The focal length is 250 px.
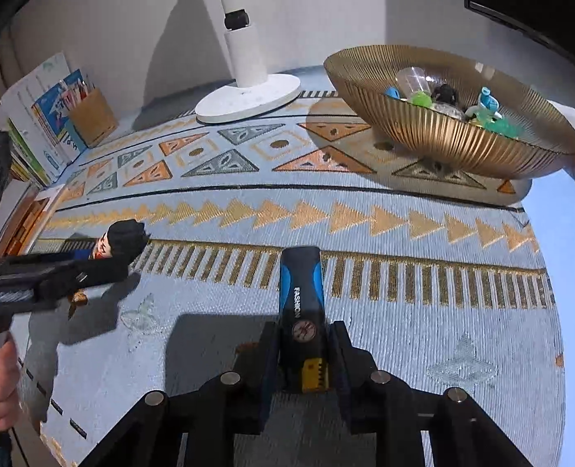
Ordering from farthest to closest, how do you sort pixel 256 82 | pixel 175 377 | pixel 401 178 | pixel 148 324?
pixel 256 82, pixel 401 178, pixel 148 324, pixel 175 377

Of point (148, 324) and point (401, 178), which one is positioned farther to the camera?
point (401, 178)

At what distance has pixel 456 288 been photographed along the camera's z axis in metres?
0.122

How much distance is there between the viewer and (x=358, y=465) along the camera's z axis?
0.250ft

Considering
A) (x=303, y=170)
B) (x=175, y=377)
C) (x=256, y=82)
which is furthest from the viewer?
(x=256, y=82)

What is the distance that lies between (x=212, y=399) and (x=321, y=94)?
35.5cm

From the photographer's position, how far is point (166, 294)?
156mm

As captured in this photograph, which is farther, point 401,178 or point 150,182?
point 150,182

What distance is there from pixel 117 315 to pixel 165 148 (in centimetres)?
22.8

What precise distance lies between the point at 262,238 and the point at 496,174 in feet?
0.576

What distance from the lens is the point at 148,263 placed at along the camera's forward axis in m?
0.177

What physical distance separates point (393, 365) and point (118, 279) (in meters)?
0.173

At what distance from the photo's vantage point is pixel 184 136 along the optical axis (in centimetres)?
30.7

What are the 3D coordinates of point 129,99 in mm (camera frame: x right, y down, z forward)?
(-372, -328, 453)

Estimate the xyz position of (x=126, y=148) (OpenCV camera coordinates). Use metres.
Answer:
(-0.273, -0.153, 0.353)

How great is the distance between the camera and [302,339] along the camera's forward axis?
4.22 inches

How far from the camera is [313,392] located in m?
0.100

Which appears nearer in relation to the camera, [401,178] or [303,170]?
[401,178]

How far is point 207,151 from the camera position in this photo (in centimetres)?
26.2

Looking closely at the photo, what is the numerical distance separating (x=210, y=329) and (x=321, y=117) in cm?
24.2

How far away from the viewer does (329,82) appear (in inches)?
13.40

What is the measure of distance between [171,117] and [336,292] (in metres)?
0.408

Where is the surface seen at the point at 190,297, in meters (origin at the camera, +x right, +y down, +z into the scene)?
(-0.062, 0.040, 0.151)
